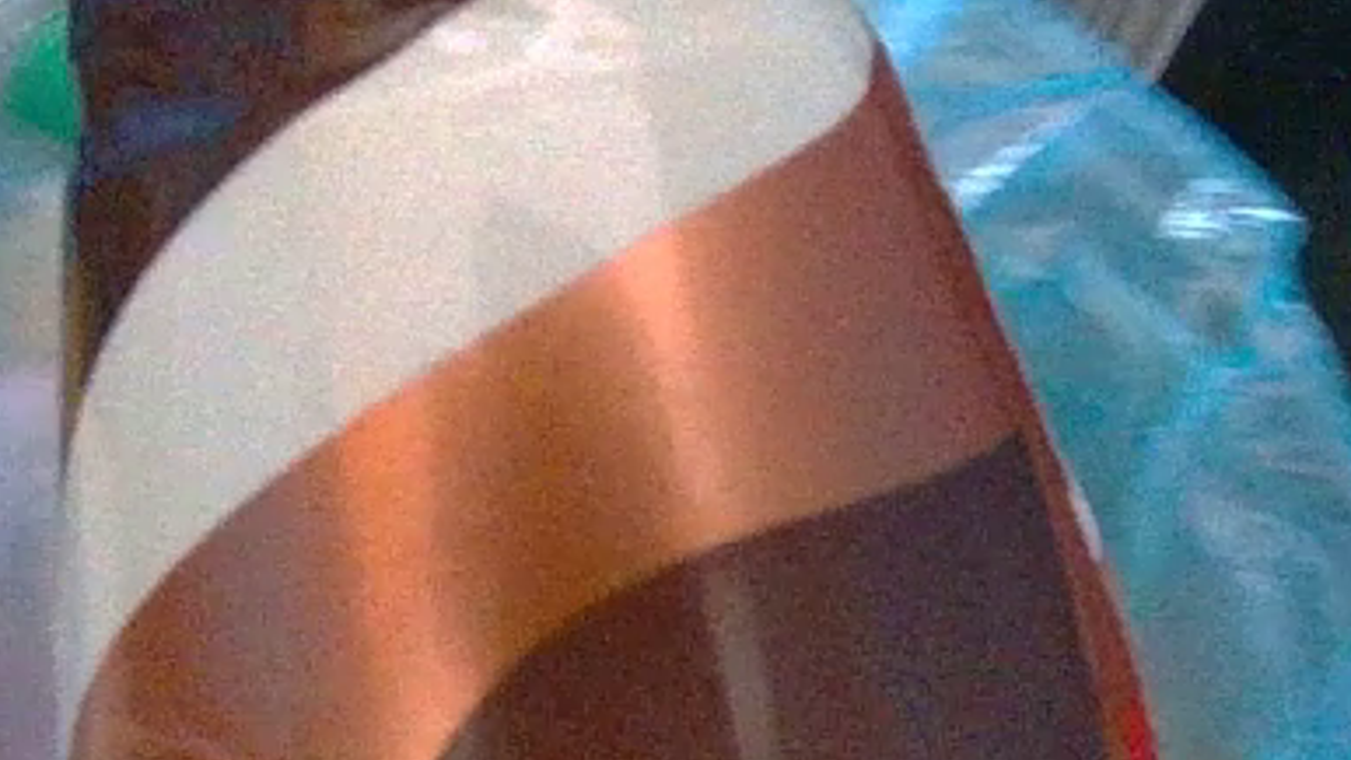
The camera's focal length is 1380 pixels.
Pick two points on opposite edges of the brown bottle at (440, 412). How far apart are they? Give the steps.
True size ≈ 3.8 cm
Edge pixels: (72, 451), (1005, 353)
Size in pixels = √((1005 − 72)² + (451 − 353)²) = 938 px
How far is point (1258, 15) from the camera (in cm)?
49.7
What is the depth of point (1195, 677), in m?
0.20
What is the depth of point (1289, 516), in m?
0.20
